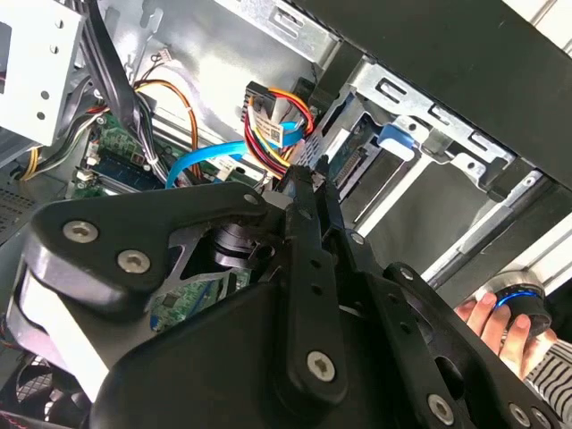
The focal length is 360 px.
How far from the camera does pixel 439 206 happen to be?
0.772 feet

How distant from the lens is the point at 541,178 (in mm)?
157

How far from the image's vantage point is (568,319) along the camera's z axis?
0.675m

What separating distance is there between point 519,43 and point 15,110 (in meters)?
0.199

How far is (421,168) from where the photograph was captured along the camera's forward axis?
0.170 meters

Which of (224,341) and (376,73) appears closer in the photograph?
(224,341)

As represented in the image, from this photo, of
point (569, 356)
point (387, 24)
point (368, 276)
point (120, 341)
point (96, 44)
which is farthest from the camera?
point (569, 356)

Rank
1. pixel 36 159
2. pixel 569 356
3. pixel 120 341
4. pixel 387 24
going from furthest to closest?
pixel 569 356
pixel 36 159
pixel 387 24
pixel 120 341

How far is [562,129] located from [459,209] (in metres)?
0.080

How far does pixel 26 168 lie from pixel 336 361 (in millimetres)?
344

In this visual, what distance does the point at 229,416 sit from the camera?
5.5cm

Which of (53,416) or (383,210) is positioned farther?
(53,416)

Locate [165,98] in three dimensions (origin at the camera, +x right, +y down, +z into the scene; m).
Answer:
(-0.101, -0.097, 0.301)

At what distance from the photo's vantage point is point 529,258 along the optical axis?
1.317ft

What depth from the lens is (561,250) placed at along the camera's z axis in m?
0.395

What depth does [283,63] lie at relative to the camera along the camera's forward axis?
290 mm

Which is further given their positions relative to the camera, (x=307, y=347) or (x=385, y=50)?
(x=385, y=50)

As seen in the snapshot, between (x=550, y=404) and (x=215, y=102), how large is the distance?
0.812 m

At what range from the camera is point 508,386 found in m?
0.085

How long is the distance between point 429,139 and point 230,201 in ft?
0.353

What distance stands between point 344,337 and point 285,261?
0.077ft

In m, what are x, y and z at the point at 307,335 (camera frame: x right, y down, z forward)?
(0.005, 0.023, 0.068)

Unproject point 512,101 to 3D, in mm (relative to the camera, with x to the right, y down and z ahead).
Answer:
(87, -42, 133)
